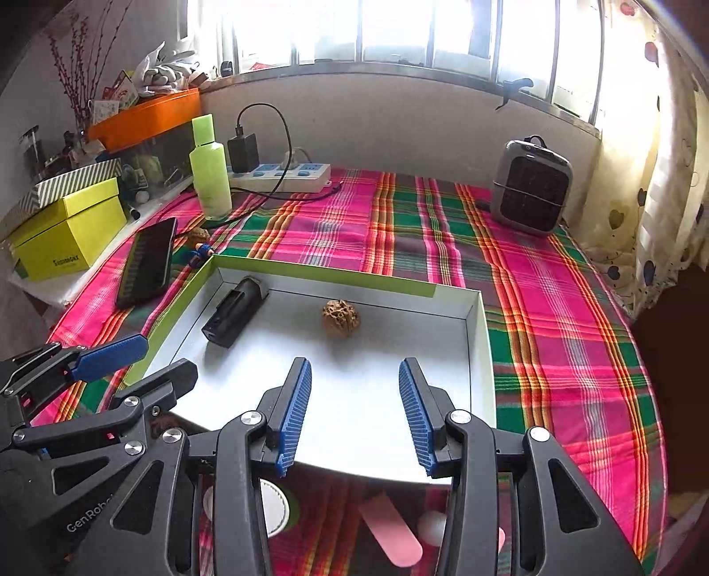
Depth of the spot at (328, 209) from the viewer?
(A) 665 mm
(B) 356 mm
(C) 1242 mm
(D) 2319 mm
B
Is the gap between the camera and the spot at (416, 278) smaller than 100 mm?
(A) Yes
(B) No
B
Range to the walnut near (340, 313)?
(A) 201 mm
(B) 109 mm
(C) 371 mm
(D) 684 mm
A
I'd like the distance from the camera to the spot at (470, 369).
(A) 127 mm
(B) 190 mm
B
what is distance of the spot at (225, 172) to the camera
(A) 48 mm
(B) 91 mm
(C) 321 mm
(D) 171 mm
C
What is the distance between the camera and the spot at (351, 446)?
(A) 154 mm
(B) 80 mm
A
